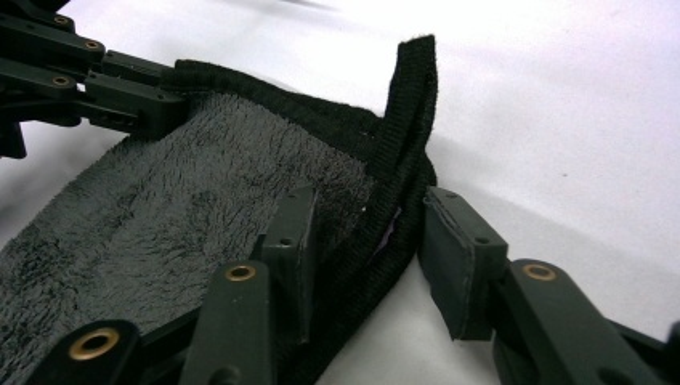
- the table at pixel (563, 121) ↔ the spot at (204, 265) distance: 12.5 centimetres
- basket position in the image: basket not found
